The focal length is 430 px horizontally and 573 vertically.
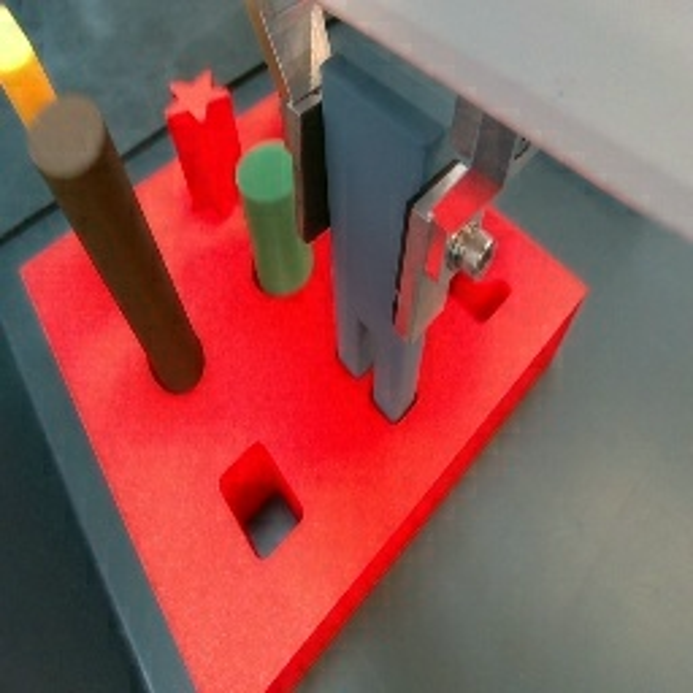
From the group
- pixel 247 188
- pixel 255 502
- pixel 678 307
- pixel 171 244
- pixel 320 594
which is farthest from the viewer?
pixel 678 307

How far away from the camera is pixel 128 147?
370mm

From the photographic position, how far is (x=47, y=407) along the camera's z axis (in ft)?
0.881

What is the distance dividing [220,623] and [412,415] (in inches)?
4.10

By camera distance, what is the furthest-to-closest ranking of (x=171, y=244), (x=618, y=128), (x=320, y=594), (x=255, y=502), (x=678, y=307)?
(x=678, y=307) → (x=171, y=244) → (x=255, y=502) → (x=320, y=594) → (x=618, y=128)

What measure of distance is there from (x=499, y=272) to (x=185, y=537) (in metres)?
0.185

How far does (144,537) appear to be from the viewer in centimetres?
18.0

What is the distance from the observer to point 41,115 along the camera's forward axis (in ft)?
0.456

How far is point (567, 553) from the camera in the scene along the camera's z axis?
0.215m

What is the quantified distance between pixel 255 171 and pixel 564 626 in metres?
0.219

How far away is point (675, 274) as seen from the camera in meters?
0.287

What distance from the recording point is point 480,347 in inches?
8.30

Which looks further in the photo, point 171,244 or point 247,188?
point 171,244

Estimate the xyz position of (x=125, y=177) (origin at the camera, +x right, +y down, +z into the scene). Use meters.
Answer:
(-0.073, -0.045, 0.145)

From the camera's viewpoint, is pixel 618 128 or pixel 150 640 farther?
pixel 150 640

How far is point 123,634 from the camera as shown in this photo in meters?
0.209

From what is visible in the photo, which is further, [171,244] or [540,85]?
[171,244]

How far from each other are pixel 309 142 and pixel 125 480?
0.460 feet

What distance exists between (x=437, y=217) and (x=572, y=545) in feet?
0.591

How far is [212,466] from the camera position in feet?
0.627

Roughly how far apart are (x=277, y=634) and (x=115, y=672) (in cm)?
8.8

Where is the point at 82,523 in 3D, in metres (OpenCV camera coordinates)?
(-0.143, 0.073, 0.234)

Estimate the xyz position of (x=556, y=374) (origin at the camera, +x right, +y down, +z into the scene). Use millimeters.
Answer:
(134, 12, 259)
